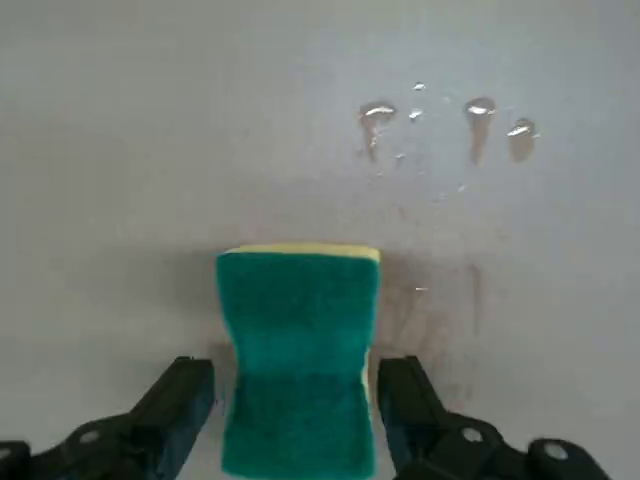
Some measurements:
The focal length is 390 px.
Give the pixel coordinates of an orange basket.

No orange basket in view.

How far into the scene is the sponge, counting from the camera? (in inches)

6.2 inches.

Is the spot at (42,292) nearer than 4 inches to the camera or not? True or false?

False.

